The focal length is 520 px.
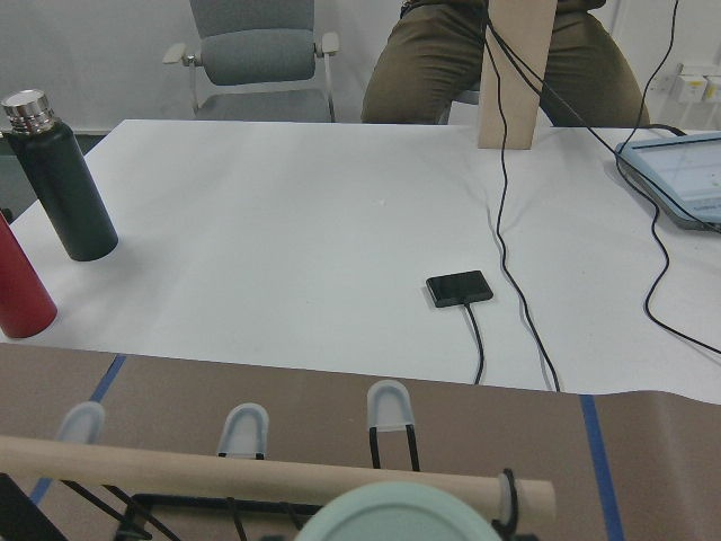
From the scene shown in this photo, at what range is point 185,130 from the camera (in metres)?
1.052

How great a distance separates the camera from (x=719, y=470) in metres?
0.367

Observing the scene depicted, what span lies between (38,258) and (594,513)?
76.0 cm

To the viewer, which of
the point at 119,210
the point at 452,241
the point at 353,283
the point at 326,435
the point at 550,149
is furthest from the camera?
the point at 550,149

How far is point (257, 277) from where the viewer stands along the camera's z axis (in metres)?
0.704

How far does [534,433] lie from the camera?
1.300 feet

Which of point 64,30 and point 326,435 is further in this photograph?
point 64,30

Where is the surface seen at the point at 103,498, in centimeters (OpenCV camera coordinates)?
(-18.4, 16.2, 37.4)

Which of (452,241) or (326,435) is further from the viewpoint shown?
(452,241)

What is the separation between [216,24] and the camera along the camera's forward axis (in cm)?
185.7

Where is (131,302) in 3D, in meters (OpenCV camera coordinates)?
(-0.296, 0.039, 0.676)

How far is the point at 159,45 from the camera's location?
7.192 ft

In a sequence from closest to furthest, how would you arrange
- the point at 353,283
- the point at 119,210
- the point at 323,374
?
1. the point at 323,374
2. the point at 353,283
3. the point at 119,210

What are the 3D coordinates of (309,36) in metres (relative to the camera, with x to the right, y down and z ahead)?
(-0.185, -0.852, 1.887)

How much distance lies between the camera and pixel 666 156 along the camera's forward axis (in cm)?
83.4

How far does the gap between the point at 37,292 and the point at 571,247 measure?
68.9cm

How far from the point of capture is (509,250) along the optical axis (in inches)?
28.56

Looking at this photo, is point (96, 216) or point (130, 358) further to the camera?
point (96, 216)

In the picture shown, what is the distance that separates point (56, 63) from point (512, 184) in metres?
2.271

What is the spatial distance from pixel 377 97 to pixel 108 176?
53.8 cm

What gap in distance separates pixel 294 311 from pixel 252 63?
152.0 cm

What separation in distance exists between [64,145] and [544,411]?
62.0cm

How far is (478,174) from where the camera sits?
34.55 inches
